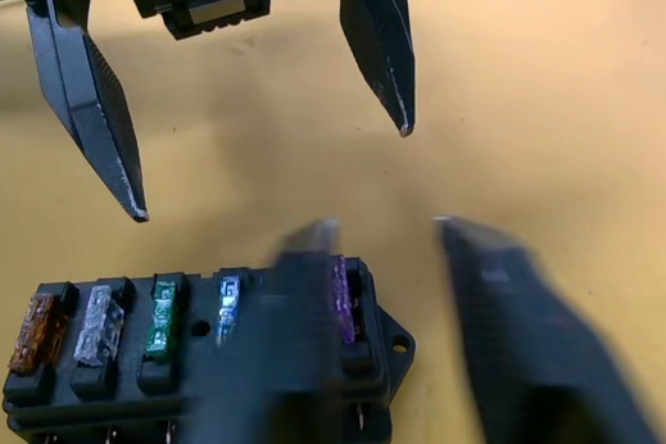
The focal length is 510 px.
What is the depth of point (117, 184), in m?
0.130
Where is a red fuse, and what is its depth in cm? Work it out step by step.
Pixel: (41, 333)
Edges: (28, 373), (54, 295)
Span in pixels = sqrt((54 - 28)**2 + (373 - 295)**2) = 82 px
Actual span ~ 1.8 cm
Depth = focal length * actual span / span in pixels = 510 * 1.8 / 82 = 11.2 cm
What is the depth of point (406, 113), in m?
0.151
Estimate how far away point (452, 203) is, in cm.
18.2
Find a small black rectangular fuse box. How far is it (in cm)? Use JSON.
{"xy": [109, 420], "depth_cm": 11.6}
